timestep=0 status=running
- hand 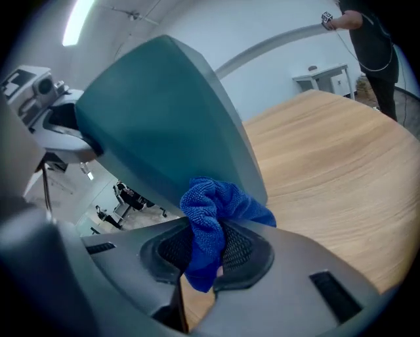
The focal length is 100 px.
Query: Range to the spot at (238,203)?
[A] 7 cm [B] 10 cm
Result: B
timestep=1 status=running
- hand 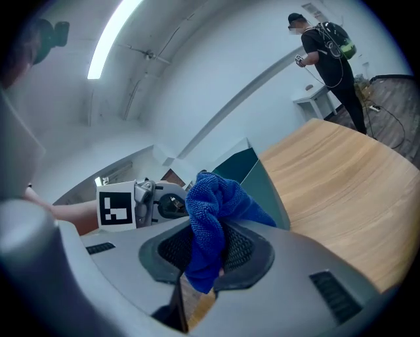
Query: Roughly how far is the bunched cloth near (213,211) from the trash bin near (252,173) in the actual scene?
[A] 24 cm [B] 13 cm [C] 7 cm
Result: B
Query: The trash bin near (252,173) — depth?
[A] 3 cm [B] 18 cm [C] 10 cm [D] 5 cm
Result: B
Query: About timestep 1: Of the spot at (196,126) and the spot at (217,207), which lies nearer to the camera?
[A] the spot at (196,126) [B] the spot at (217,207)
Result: B
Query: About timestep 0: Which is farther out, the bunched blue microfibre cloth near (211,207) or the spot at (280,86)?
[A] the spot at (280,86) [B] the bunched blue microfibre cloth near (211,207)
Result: A
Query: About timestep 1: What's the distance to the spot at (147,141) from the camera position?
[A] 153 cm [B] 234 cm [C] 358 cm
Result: B
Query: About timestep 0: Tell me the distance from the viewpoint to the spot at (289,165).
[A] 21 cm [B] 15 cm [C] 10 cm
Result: A
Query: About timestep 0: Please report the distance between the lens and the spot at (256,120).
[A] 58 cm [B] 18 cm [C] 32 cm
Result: A
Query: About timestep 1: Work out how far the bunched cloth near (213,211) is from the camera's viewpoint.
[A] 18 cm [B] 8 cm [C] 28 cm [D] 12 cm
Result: B
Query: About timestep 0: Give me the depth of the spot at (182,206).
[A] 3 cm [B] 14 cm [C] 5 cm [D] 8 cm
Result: D
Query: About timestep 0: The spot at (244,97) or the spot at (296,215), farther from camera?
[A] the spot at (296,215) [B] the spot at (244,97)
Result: B
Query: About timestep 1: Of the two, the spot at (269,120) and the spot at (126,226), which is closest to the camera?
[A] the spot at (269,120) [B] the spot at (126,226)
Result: B
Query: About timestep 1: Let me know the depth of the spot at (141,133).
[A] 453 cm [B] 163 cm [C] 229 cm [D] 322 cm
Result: C
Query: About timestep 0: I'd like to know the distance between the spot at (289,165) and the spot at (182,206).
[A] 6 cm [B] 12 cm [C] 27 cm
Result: C
